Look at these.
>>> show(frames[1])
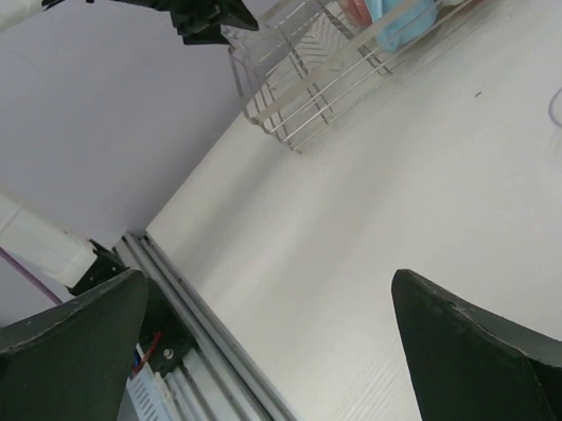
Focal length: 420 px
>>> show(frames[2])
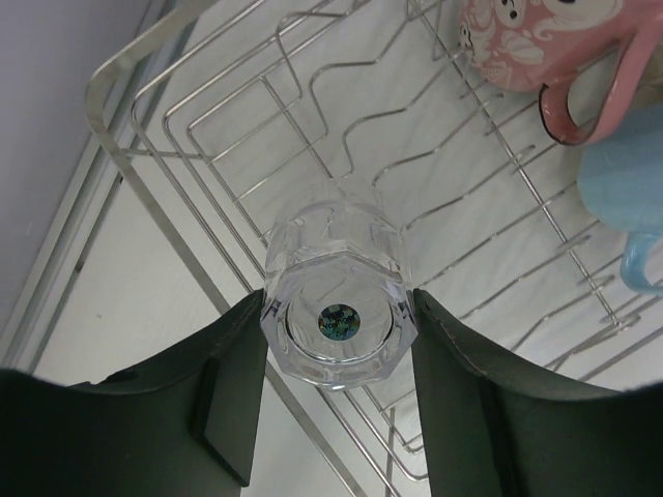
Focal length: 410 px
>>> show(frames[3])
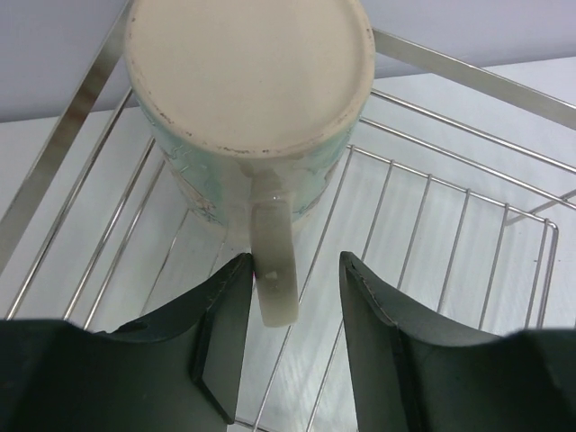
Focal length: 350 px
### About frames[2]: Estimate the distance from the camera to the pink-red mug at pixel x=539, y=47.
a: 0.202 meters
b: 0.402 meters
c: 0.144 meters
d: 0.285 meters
a

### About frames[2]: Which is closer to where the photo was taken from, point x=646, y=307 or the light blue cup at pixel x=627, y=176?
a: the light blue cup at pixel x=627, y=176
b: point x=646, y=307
a

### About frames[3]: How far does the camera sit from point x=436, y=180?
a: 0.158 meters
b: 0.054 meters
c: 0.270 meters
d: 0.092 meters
c

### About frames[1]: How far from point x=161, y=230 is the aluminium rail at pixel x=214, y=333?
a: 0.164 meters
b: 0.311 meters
b

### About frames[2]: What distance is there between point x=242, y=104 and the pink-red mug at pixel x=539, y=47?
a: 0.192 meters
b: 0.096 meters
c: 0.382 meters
a

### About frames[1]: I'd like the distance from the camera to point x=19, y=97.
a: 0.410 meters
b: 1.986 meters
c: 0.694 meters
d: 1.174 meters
c

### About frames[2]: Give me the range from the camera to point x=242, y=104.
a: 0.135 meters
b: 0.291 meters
b

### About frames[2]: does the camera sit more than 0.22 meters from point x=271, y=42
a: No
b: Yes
b

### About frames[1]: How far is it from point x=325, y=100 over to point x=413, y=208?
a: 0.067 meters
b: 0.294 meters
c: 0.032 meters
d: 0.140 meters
b

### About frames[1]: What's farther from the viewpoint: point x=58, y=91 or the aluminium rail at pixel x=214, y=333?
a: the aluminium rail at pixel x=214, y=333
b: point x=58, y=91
b

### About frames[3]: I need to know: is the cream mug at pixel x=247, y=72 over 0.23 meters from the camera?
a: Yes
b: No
b

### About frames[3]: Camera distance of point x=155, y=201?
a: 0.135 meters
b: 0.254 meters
b

